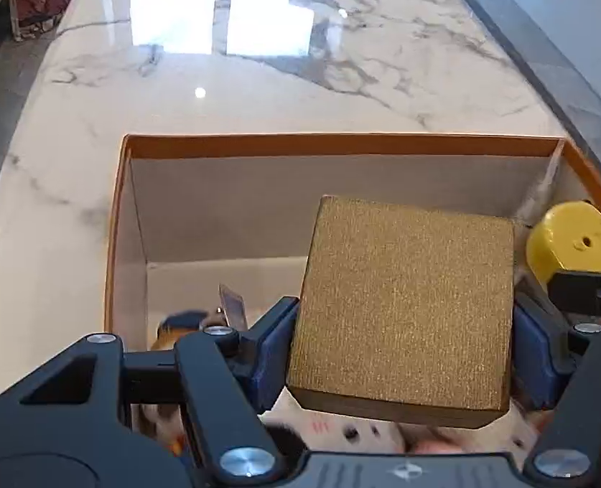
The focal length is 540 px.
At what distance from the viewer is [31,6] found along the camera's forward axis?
47.36 inches

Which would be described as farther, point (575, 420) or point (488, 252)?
point (488, 252)

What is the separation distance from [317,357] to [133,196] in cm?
21.9

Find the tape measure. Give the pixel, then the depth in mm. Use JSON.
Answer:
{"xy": [580, 245], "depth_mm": 208}

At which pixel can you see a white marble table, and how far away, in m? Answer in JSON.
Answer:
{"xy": [275, 37], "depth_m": 0.599}

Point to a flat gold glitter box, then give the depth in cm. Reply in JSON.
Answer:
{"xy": [404, 310], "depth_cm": 12.7}

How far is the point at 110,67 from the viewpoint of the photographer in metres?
0.524

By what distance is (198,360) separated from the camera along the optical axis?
3.66 inches

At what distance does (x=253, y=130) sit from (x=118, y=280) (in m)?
0.265

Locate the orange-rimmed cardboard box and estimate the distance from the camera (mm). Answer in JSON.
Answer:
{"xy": [332, 145], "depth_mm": 312}

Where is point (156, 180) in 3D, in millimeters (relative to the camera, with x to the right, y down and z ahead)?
(-86, -36, 310)

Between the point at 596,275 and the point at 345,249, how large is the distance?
111 mm

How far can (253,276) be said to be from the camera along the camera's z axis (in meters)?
0.375

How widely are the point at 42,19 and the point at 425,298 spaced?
1479mm

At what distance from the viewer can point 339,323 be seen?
12.8cm

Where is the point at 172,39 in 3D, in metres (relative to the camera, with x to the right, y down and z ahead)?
(-0.153, -0.225, 0.570)

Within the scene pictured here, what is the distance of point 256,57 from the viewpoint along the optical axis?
22.13 inches

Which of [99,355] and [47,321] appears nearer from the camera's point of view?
[99,355]

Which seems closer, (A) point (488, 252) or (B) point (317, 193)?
(A) point (488, 252)

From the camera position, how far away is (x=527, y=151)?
341 mm

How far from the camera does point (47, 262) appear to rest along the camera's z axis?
1.195ft
